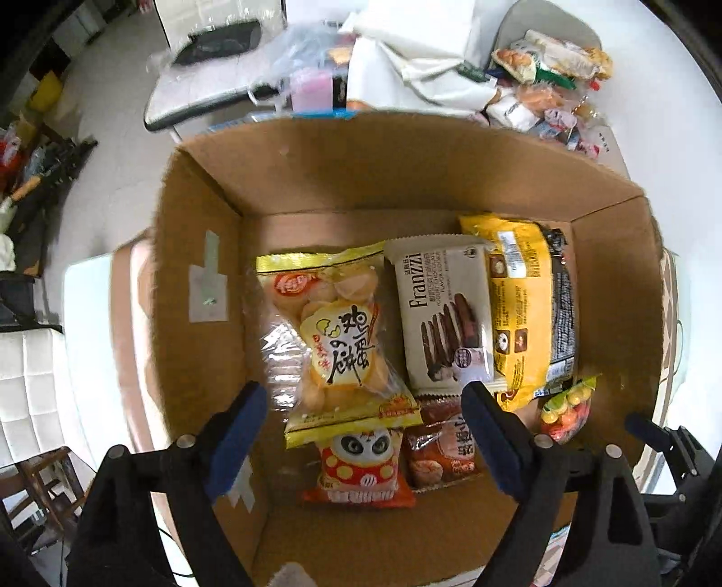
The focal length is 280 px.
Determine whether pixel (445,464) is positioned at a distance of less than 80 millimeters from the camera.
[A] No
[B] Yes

A

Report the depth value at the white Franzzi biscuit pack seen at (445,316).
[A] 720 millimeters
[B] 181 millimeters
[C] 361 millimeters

B

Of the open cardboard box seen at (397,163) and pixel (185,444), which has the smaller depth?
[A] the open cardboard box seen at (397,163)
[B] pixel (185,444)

B

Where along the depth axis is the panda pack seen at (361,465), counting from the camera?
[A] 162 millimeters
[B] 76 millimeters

A

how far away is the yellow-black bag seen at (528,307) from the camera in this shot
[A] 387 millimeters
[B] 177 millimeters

B

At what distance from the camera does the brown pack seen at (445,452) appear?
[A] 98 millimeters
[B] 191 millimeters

B

